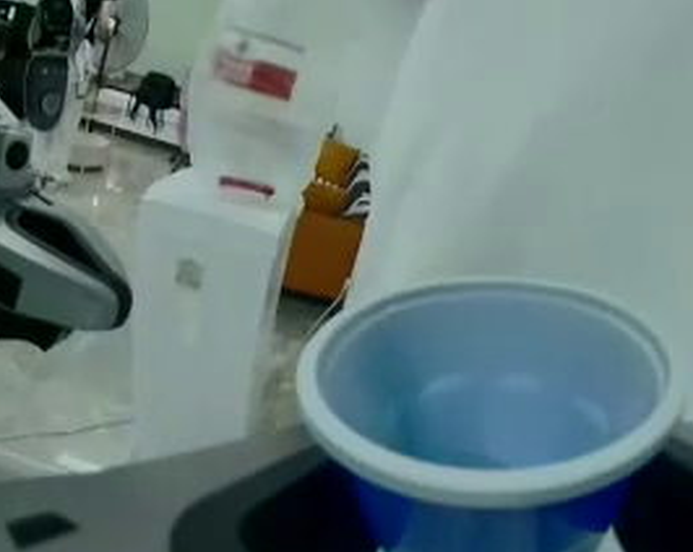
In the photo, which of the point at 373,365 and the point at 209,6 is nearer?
the point at 373,365

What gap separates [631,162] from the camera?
0.209 m

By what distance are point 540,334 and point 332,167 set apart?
3.225 meters

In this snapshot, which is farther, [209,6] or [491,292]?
[209,6]

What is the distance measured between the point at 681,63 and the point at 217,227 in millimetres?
775

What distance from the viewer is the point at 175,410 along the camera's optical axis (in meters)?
0.995

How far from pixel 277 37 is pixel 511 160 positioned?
1.667ft

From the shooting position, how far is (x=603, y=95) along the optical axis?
0.833 ft

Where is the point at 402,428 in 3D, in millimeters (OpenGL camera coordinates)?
(14, -45, -114)

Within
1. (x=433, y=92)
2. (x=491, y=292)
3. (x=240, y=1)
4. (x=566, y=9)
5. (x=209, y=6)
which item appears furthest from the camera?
(x=209, y=6)

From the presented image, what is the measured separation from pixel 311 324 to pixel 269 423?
2.025ft

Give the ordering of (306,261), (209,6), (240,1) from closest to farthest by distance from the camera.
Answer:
(240,1) < (306,261) < (209,6)

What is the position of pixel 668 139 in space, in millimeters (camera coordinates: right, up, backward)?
(192, 83, -176)

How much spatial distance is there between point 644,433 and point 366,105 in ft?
12.782

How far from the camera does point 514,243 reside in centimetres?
37.2

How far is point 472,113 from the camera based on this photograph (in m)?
0.627

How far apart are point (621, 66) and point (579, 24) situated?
12.7 centimetres

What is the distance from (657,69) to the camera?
0.189m

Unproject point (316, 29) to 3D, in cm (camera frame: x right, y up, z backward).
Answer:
(-8.1, 44.6, -67.1)

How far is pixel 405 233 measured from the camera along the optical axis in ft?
3.177

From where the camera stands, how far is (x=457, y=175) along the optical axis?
63.2 centimetres

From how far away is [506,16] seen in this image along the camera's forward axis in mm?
569

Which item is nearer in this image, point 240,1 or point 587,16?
point 587,16
